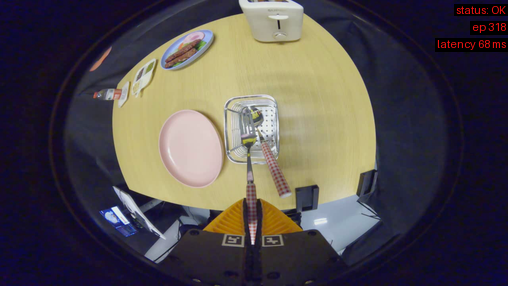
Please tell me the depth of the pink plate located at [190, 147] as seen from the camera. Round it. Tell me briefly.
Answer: About 29 cm from the camera.
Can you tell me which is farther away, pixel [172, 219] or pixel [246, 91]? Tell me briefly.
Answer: The farther one is pixel [172, 219].
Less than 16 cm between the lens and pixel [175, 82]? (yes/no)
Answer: No
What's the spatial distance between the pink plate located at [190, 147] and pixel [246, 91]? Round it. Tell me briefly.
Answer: Estimated: 20 cm.
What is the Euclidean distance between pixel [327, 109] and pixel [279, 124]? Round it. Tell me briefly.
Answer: That's roughly 12 cm.
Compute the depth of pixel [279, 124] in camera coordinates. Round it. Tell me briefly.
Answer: The depth is 26 cm.
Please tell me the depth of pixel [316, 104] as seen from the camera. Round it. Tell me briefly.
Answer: Its depth is about 24 cm.
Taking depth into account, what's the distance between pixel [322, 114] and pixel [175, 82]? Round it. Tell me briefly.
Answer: About 40 cm apart.
